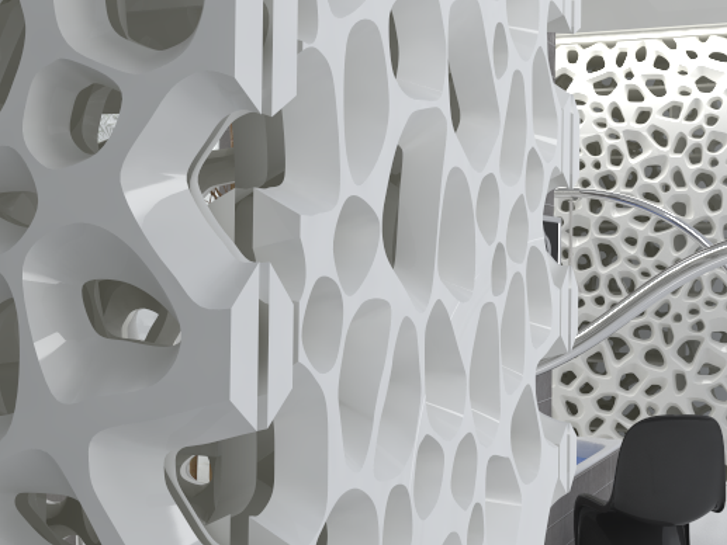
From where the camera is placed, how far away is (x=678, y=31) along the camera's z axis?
27.9 feet

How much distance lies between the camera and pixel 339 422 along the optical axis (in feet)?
4.12

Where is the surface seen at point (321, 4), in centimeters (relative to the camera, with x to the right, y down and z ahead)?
(-4, -26, 120)

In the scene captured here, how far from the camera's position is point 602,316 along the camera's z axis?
137 inches

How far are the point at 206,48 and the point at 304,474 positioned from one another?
0.44 m

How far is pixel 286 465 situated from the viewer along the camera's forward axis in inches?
48.6

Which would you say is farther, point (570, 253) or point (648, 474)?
point (570, 253)

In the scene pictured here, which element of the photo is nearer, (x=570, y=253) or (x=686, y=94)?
(x=570, y=253)

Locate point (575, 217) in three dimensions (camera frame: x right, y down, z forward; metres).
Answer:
(1.48, -0.39, 8.84)

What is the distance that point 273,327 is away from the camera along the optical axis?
3.67 ft

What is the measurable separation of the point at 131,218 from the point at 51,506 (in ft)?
5.31

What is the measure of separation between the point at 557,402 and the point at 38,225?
7.99 metres

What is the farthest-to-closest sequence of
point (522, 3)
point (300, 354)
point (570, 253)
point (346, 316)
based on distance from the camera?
1. point (570, 253)
2. point (522, 3)
3. point (346, 316)
4. point (300, 354)

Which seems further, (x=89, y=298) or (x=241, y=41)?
(x=89, y=298)

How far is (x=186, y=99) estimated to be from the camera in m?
1.08

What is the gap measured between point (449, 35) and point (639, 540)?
395 centimetres

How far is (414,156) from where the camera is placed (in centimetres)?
155

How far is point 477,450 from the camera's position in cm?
168

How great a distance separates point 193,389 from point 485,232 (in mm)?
772

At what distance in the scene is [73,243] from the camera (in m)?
1.13

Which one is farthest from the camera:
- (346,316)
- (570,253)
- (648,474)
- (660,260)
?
(660,260)

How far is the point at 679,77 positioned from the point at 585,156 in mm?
817

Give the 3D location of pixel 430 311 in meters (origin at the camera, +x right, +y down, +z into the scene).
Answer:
(0.08, 0.05, 1.50)
